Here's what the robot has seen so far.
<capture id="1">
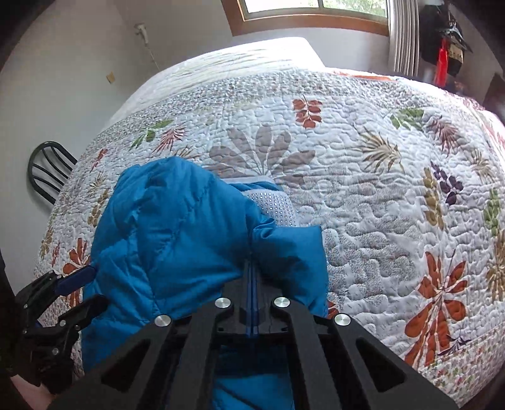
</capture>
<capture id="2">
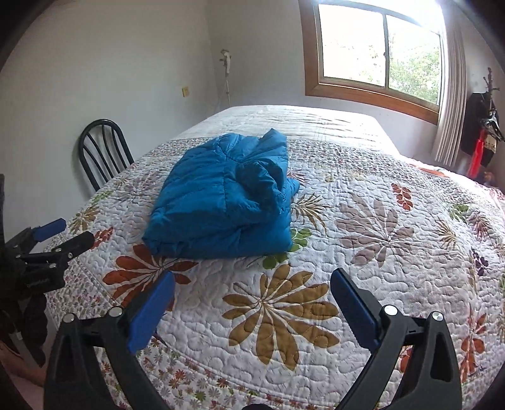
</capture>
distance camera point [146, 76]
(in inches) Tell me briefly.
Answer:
Measured from the camera, point [146, 76] is 39.7 inches away.
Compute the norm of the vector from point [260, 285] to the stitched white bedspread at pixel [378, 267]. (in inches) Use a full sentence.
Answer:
The stitched white bedspread at pixel [378, 267] lies at a distance from point [260, 285] of about 7.0 inches.
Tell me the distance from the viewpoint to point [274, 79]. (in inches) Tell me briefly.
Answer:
Point [274, 79] lies at roughly 61.0 inches from the camera.
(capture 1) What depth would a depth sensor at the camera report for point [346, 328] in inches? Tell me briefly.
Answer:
Point [346, 328] appears at a camera distance of 2.4 inches.
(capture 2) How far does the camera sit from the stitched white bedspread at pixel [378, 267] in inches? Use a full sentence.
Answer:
The stitched white bedspread at pixel [378, 267] lies at roughly 9.3 inches from the camera.
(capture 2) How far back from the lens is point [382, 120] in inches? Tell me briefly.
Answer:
The depth of point [382, 120] is 55.7 inches.
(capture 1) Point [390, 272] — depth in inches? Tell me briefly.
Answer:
Looking through the camera, point [390, 272] is about 6.0 inches away.
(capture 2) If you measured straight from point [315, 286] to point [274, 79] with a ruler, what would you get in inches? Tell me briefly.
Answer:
The 3D distance between point [315, 286] and point [274, 79] comes to 76.7 inches.
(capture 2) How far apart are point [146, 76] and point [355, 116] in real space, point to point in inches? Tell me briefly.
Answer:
The straight-line distance between point [146, 76] and point [355, 116] is 57.9 inches.
